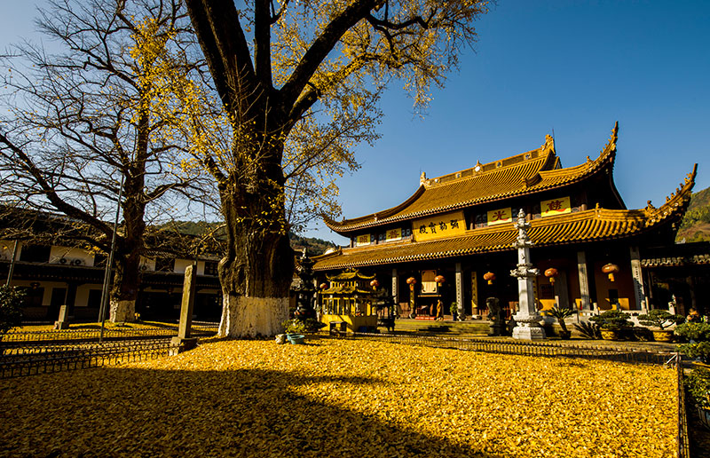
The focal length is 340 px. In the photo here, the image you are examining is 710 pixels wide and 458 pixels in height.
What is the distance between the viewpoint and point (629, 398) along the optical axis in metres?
4.61

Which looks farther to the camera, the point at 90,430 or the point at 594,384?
the point at 594,384

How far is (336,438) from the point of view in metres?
3.42

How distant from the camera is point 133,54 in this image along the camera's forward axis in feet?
32.0

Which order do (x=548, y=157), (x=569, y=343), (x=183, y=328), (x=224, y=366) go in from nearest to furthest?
(x=224, y=366), (x=183, y=328), (x=569, y=343), (x=548, y=157)

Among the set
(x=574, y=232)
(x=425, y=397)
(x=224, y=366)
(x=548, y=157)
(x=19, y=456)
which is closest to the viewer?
(x=19, y=456)

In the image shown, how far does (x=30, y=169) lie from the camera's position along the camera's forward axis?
10.7m

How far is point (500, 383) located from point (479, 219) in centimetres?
1568

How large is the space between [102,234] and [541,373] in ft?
60.0

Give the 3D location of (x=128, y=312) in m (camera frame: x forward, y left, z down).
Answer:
(14.73, 9.87, 3.65)

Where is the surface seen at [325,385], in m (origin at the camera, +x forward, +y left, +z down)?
(4.89, 0.43, 2.26)

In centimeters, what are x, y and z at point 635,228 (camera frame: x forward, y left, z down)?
(1243, -1029, -2)

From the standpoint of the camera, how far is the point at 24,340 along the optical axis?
9945 millimetres

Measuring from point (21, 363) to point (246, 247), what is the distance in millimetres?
4555

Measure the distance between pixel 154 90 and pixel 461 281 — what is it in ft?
50.0

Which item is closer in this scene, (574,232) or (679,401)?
(679,401)

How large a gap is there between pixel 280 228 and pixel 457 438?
6314 mm

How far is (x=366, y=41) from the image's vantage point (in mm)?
11492

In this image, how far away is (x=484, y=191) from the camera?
2034cm

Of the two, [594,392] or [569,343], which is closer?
[594,392]

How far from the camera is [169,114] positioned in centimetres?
800

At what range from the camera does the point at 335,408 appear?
4137mm

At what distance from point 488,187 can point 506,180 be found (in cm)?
107
